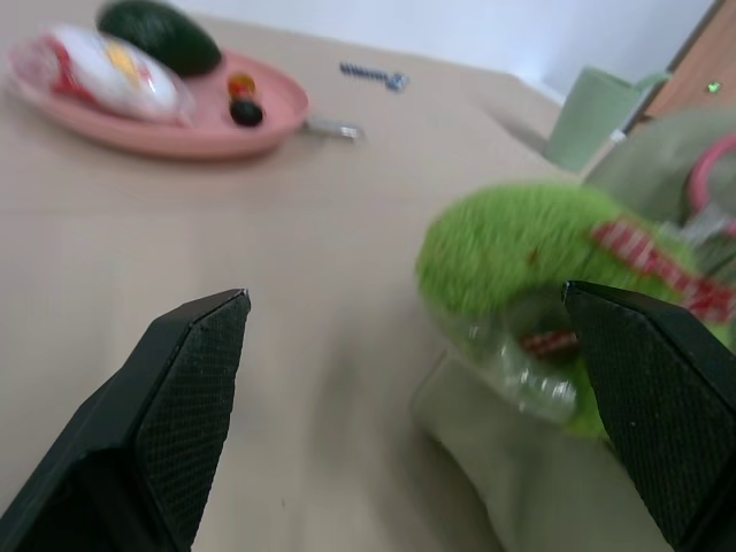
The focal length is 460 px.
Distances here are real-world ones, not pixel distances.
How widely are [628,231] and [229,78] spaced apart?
33.8cm

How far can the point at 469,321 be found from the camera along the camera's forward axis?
11.8cm

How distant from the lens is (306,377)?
7.99 inches

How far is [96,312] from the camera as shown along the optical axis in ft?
0.633

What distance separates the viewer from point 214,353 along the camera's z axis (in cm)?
8.2

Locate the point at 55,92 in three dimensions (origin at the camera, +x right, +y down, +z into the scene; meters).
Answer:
(-0.183, -0.109, 0.263)

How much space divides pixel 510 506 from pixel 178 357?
13.0 centimetres

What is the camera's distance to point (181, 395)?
67 millimetres

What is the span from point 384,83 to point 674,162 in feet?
1.614

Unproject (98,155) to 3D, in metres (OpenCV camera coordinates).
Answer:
(-0.166, -0.075, 0.277)

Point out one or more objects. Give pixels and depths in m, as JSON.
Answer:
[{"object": "red striped detail", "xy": [639, 251], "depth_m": 0.100}]

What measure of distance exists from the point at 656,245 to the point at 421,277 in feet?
0.183

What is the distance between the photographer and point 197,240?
246 millimetres

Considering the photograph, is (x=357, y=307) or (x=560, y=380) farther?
(x=357, y=307)

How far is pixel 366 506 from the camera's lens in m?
0.168

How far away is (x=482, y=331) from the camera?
0.116 metres

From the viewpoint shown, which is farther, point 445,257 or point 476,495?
point 476,495

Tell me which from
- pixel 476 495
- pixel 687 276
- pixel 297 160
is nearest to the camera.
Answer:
pixel 687 276
